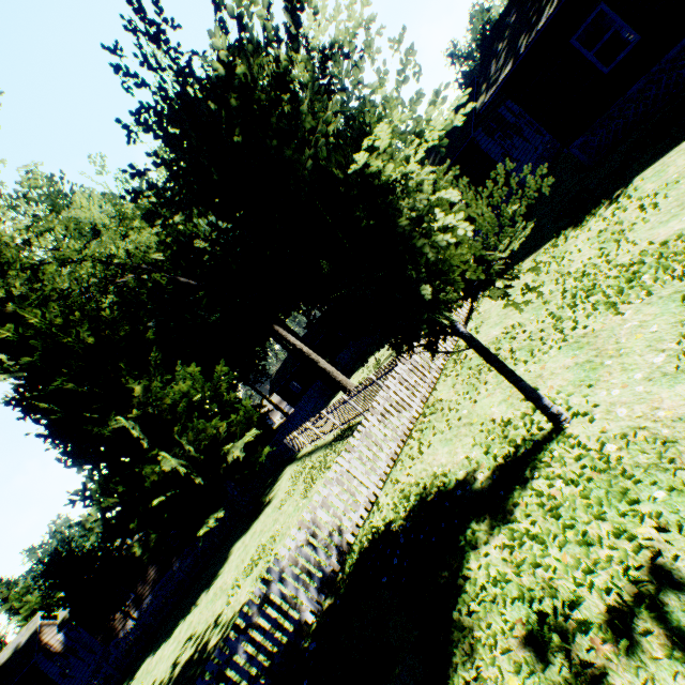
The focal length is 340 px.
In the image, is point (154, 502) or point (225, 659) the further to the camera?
point (154, 502)

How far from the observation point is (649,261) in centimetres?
572

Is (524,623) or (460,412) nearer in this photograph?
(524,623)

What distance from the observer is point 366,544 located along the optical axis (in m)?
6.90

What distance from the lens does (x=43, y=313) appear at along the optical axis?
1833 cm

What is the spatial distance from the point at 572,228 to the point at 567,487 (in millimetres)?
8634

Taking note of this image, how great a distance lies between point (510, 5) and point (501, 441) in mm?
18313

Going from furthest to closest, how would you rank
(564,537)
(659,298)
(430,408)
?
(430,408) → (659,298) → (564,537)

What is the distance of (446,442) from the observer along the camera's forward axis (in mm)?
7098

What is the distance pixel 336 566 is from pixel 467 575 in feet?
11.8

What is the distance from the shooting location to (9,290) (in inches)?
711

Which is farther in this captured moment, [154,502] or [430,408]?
[154,502]

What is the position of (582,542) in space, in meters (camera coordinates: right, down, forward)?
(2.33, 1.94, 3.33)

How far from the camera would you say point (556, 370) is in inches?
226

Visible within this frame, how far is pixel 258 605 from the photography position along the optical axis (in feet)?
20.3

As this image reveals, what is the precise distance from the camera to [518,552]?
3914 millimetres

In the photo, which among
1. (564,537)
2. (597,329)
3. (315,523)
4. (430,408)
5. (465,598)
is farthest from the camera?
(430,408)

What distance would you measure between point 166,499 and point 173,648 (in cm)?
635

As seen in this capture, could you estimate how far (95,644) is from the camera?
29297 mm

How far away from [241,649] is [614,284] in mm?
8988

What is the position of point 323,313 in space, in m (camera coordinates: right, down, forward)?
(-0.26, -0.41, 4.72)

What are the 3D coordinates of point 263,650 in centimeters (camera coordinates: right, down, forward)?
(-136, 534, 594)

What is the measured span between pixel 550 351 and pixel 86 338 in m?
20.0
